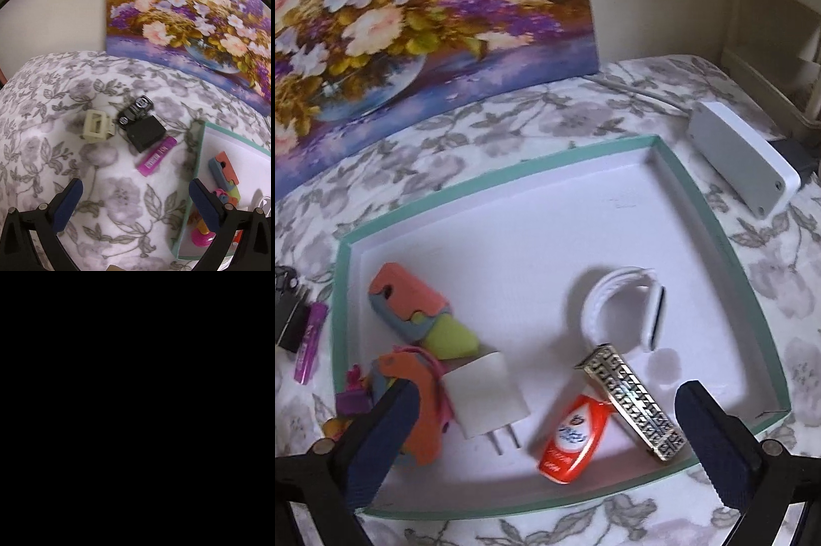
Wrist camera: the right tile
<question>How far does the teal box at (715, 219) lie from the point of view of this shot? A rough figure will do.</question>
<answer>It's 8 inches away.</answer>
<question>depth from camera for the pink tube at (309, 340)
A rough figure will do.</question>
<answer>Around 9 inches.</answer>
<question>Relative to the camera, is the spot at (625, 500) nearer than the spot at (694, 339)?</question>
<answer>Yes.</answer>
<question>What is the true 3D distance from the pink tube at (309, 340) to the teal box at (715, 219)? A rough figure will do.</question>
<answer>Around 14 inches, point to point.</answer>
